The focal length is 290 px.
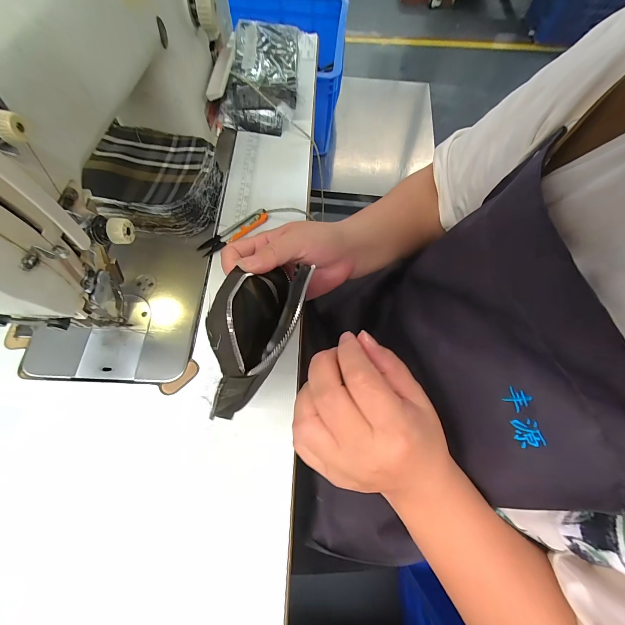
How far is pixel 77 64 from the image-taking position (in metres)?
0.213

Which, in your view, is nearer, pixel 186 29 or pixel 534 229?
pixel 534 229

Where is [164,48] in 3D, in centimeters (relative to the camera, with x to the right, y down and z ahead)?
(-15.5, -27.6, 30.0)

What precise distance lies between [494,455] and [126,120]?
0.548 m

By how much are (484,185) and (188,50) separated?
0.375 m

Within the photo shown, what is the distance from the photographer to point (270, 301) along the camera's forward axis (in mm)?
249

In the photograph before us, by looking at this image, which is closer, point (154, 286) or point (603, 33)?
point (603, 33)

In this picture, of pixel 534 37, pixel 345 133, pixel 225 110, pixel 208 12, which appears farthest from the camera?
pixel 534 37

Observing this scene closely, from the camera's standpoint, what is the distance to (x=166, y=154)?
37.0 centimetres

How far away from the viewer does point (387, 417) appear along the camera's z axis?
0.163 meters

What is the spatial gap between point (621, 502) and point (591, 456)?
22 millimetres

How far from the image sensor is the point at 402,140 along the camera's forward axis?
2.973 ft

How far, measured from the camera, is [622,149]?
167mm

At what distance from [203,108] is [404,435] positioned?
468 mm

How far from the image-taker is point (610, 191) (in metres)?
0.168

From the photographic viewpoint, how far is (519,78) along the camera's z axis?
1691 mm

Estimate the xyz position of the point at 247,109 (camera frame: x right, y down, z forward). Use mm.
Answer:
(-97, -304, 430)

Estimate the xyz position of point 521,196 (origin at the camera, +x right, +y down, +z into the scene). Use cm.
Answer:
(13.5, -7.5, 18.5)

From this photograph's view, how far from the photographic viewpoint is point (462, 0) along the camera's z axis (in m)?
1.831

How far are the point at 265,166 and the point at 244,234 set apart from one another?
0.130m

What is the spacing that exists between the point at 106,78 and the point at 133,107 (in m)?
0.157

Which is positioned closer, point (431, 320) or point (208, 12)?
point (431, 320)

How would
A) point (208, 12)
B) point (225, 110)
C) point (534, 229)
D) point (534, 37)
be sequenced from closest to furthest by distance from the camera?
point (534, 229), point (208, 12), point (225, 110), point (534, 37)
